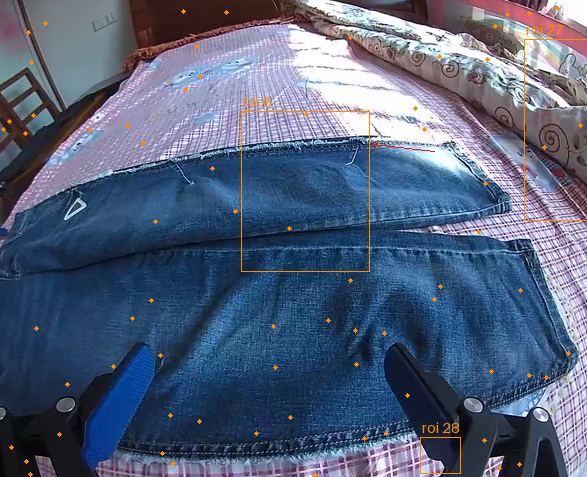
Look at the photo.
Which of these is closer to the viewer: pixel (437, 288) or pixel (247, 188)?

pixel (437, 288)

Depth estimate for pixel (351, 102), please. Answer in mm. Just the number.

470

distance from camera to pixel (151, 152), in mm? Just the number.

415

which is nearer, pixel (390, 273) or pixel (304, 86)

pixel (390, 273)

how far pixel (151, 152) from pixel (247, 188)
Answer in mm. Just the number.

237

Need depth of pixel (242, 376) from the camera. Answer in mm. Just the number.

176

